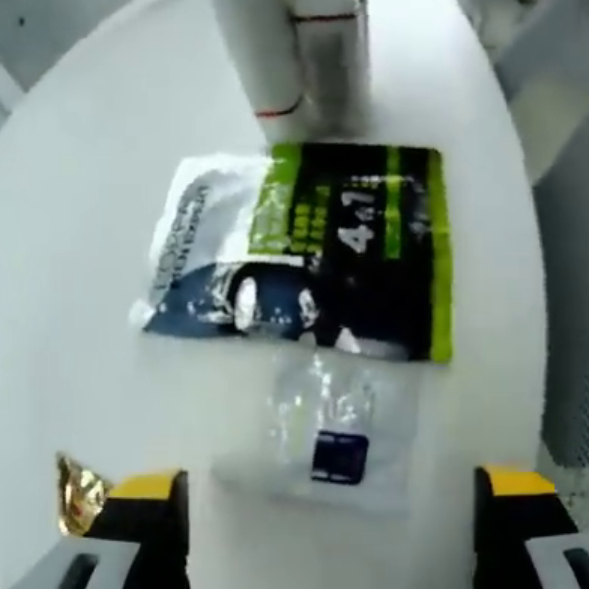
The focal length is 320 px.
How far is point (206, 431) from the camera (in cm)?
13.6
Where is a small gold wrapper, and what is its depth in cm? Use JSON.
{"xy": [80, 493], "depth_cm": 13.6}
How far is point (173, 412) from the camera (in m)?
0.140
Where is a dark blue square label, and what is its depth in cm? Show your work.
Location: (332, 440)
Endpoints: (314, 454), (365, 461)
Span in the image = sqrt((365 - 314)^2 + (461 - 454)^2) = 51 px
Actual span ≈ 2.1 cm
Depth = focal length * actual span / span in the image = 320 * 2.1 / 51 = 13.2 cm
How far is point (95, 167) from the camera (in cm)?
19.4
